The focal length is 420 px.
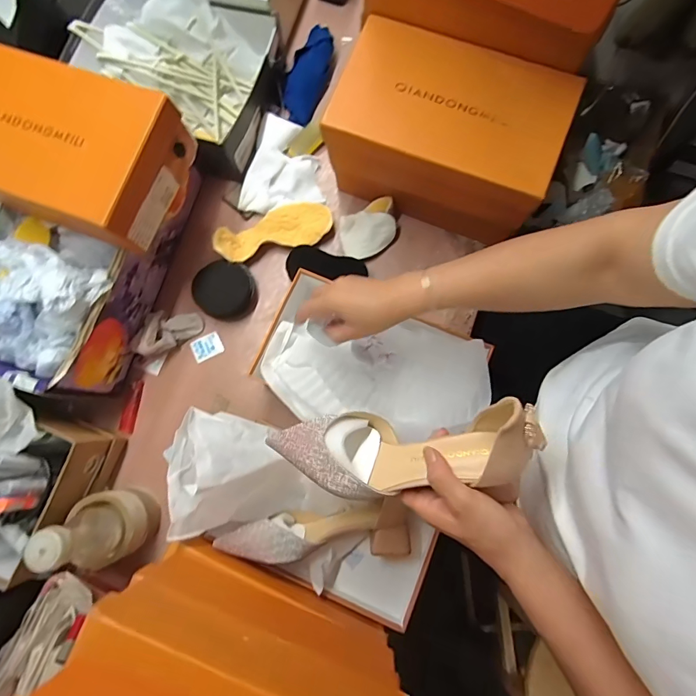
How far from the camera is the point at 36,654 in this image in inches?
21.61

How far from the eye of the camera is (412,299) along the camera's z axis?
45.8 cm

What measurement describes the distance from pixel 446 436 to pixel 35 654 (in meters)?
0.59

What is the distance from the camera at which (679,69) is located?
949mm

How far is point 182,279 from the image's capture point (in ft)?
2.29

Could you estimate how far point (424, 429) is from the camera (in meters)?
0.54

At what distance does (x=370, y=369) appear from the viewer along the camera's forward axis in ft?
1.92

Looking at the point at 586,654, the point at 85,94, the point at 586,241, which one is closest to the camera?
the point at 586,654

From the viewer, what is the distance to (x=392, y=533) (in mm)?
560

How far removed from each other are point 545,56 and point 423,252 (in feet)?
0.95

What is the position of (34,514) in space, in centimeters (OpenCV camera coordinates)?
(-39.3, 20.8, 53.9)

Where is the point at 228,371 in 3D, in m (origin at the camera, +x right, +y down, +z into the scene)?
(-0.186, 0.036, 0.662)

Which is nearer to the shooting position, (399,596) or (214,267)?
(399,596)

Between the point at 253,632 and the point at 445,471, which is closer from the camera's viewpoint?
the point at 445,471

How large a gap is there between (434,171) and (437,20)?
0.18 meters

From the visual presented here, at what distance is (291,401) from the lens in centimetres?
52.5

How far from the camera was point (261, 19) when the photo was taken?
665mm

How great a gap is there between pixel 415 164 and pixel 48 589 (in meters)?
0.72

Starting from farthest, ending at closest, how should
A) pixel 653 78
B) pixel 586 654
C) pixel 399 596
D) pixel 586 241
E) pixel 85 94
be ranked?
1. pixel 653 78
2. pixel 399 596
3. pixel 85 94
4. pixel 586 241
5. pixel 586 654

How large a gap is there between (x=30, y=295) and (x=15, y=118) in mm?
205

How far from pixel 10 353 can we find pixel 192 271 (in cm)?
26.9

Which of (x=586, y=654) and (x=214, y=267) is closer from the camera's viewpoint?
(x=586, y=654)

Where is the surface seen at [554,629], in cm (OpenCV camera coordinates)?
(16.3, 22.1, 33.9)
